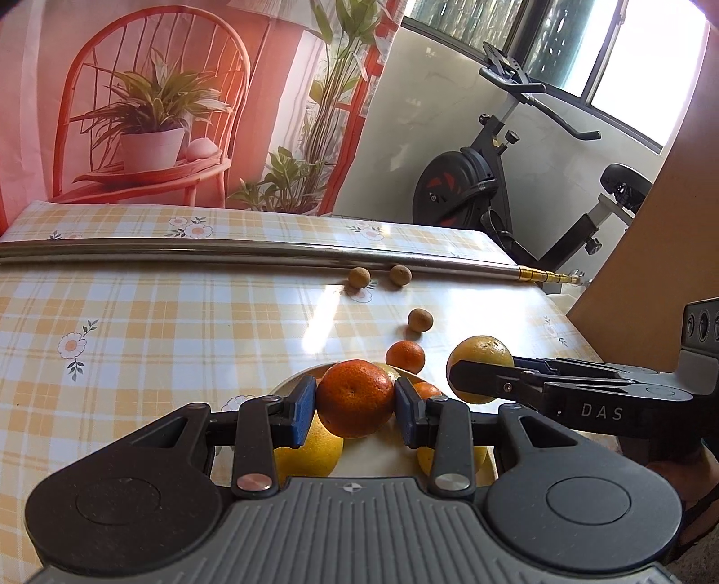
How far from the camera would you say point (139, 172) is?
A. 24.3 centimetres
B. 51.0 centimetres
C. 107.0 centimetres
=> B
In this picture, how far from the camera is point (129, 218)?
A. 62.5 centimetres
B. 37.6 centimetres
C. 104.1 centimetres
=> B
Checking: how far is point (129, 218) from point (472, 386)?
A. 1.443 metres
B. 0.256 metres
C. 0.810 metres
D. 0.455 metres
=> D
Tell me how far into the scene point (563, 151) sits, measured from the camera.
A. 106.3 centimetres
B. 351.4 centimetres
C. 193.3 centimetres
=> A
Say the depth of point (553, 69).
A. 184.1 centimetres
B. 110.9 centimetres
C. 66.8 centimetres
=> B
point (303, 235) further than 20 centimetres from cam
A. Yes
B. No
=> A
